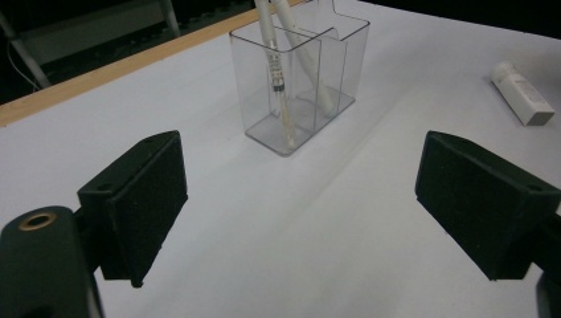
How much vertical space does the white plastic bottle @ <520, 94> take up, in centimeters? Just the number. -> 2.4
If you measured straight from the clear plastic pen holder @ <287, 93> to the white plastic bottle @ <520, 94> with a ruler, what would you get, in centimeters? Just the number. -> 25.4
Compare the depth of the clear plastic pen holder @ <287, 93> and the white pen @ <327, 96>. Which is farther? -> white pen
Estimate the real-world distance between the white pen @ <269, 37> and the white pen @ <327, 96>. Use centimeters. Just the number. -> 7.4
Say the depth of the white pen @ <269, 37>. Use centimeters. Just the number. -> 24.0
